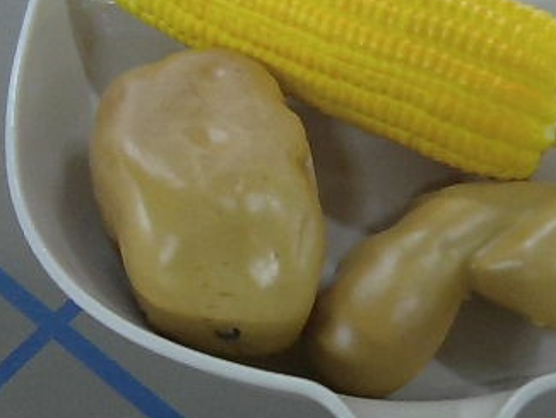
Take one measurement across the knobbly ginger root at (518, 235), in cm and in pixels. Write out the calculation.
True size ~ 3.9 cm
Endpoints: (500, 183), (549, 326)
Size in the image = sqrt((549 - 500)**2 + (326 - 183)**2) = 151 px
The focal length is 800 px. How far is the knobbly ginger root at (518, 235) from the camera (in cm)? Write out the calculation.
Depth = focal length * true size / size in the image = 800 * 3.9 / 151 = 20.7 cm
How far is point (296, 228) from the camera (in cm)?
18.3
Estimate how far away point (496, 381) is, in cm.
21.0
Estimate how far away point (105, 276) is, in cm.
19.7
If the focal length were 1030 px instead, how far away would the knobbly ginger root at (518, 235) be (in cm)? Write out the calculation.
Depth = focal length * true size / size in the image = 1030 * 3.9 / 151 = 26.6 cm
